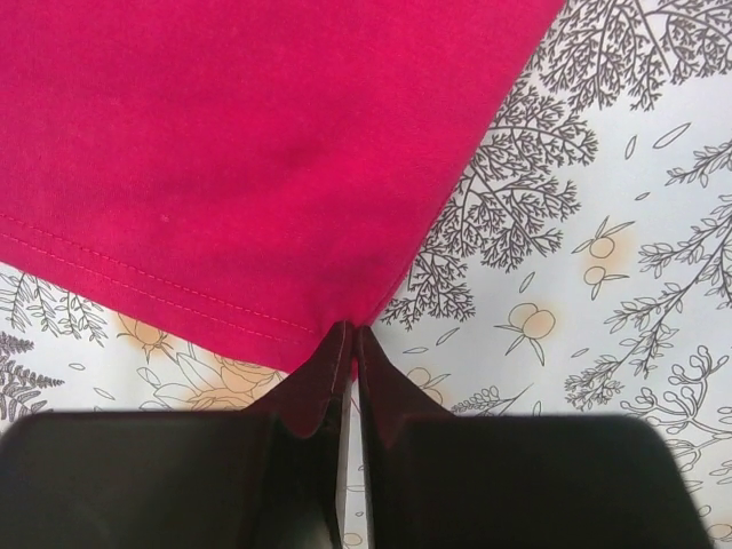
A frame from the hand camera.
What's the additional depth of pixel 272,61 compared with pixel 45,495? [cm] roughly 8.7cm
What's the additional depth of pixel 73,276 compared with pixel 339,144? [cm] roughly 3.0cm
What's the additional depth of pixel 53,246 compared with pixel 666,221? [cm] roughly 2.5cm
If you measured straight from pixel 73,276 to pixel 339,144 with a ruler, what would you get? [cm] roughly 10.4cm
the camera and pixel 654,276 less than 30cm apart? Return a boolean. true
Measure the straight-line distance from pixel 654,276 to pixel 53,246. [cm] roughly 19.2cm
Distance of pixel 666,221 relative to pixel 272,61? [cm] roughly 11.6cm
